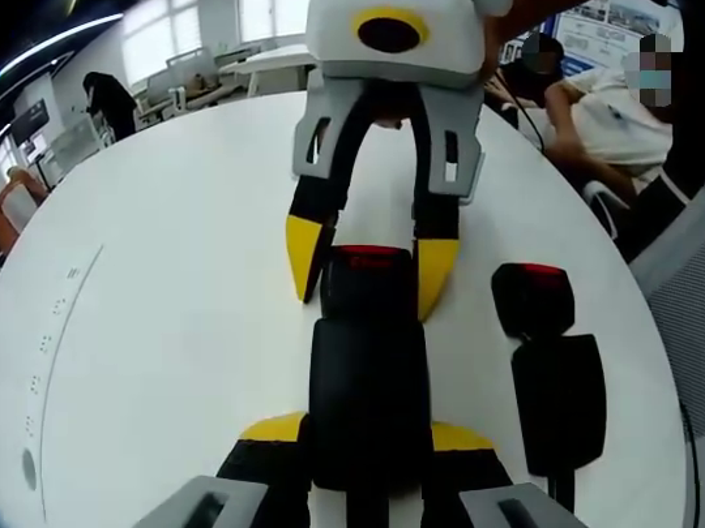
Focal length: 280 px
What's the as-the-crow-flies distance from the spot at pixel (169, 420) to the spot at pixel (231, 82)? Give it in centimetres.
It comes to 282 centimetres.
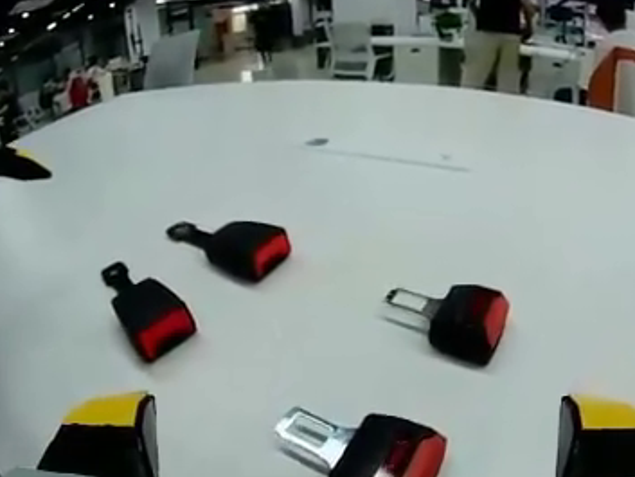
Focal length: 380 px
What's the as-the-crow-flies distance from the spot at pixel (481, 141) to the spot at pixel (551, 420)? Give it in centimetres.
It comes to 55 centimetres.
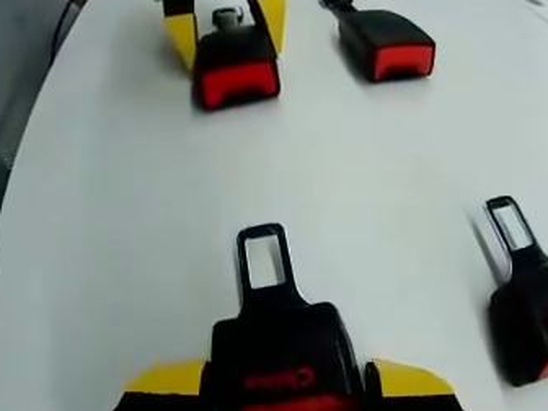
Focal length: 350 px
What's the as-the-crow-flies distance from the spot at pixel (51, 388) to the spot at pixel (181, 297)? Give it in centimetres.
It comes to 9 centimetres.
